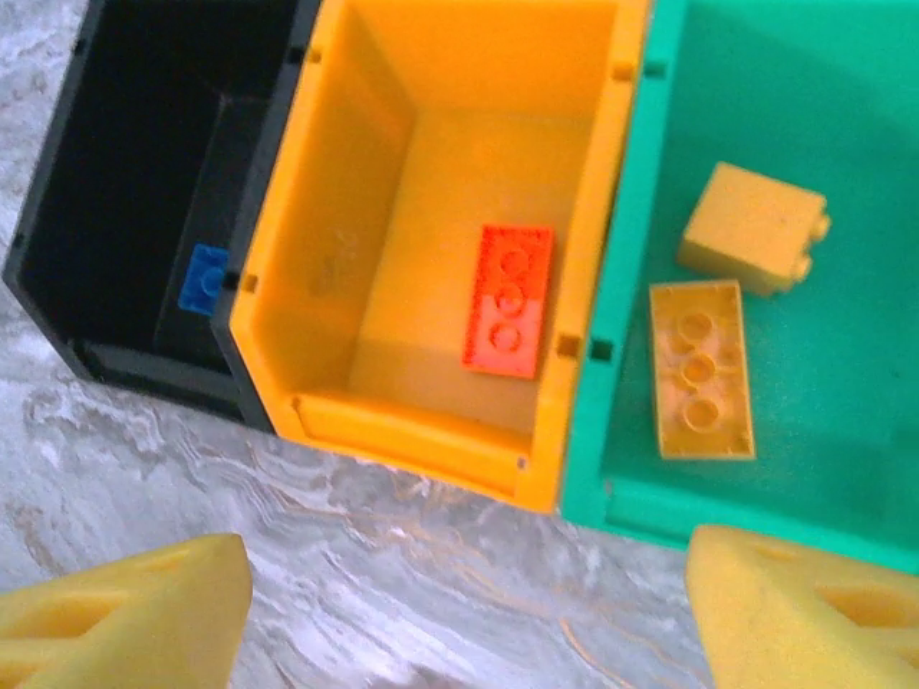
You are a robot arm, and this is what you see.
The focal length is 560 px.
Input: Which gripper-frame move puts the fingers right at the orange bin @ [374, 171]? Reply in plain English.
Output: 39 mm left, 36 mm up and 186 mm forward in the gripper frame.
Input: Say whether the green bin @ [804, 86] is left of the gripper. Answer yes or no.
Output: No
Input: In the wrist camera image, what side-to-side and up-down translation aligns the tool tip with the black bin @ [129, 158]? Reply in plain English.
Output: 159 mm left and 39 mm up to line up with the black bin @ [129, 158].
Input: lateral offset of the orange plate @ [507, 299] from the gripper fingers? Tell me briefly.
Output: 19 mm right or so.
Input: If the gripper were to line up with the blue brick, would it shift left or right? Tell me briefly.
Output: Looks like left.
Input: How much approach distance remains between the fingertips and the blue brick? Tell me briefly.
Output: Approximately 186 mm.
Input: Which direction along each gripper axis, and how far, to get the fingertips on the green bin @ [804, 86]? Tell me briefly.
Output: Shift 120 mm right, 71 mm up and 145 mm forward.
